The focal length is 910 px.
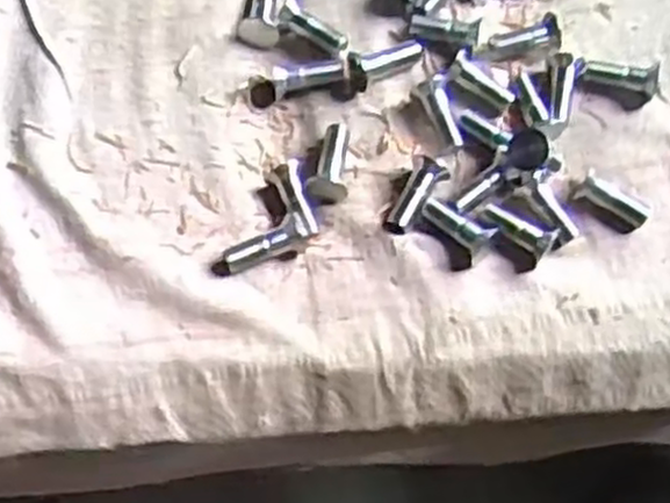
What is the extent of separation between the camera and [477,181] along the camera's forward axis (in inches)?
16.62

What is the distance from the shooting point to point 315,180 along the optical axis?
417 millimetres

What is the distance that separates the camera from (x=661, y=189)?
0.438 meters

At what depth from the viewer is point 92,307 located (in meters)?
0.395

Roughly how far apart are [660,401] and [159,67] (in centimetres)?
28.9

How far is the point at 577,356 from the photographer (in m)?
0.406

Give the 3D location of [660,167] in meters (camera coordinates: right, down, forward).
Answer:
(0.159, -0.041, 0.443)

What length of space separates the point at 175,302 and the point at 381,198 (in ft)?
0.350

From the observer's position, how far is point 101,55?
0.447 m

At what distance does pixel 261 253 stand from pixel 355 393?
0.244 ft

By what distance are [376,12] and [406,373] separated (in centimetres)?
18.8

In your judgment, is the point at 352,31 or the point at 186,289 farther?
the point at 352,31

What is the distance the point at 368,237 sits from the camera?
415 millimetres

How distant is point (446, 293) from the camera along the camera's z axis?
0.405 meters

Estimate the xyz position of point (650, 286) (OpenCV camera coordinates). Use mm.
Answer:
(145, 16, 415)

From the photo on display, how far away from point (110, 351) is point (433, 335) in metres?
0.139

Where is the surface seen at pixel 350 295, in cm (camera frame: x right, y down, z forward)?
(0.7, 2.0, 40.6)

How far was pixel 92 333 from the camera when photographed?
1.277ft

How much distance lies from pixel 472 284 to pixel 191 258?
0.127 meters

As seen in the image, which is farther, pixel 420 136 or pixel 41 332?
pixel 420 136
